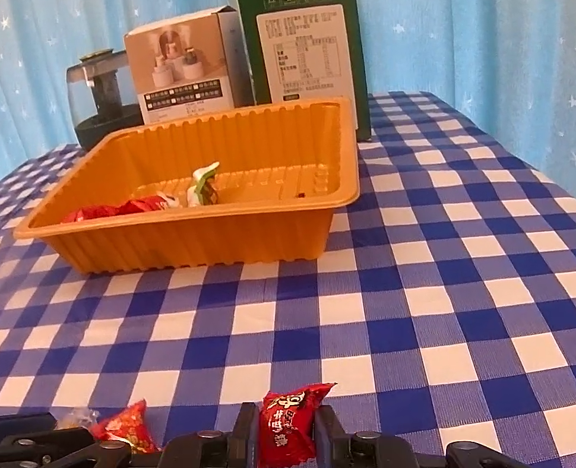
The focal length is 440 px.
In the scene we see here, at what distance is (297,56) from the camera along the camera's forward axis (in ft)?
1.53

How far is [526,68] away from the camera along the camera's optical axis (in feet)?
2.22

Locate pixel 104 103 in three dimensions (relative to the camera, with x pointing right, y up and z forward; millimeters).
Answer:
(-283, 214, 637)

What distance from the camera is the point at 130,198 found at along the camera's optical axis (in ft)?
1.54

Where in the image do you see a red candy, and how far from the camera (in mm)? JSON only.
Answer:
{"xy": [288, 424], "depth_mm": 125}

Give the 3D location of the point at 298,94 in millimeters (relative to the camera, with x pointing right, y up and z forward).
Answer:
(12, 159, 489)

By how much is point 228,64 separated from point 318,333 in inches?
16.49

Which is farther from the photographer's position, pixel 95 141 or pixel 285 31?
pixel 95 141

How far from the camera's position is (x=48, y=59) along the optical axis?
0.92 meters

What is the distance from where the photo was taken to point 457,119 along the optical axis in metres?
0.55

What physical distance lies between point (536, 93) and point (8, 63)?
119.6 cm

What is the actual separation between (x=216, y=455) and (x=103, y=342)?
0.23m

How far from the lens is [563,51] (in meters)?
0.64

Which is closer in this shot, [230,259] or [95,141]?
[230,259]

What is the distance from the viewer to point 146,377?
0.25 meters

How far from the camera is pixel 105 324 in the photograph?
296 mm

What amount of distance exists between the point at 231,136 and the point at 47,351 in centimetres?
27.9

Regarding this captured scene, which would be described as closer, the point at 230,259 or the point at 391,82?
the point at 230,259
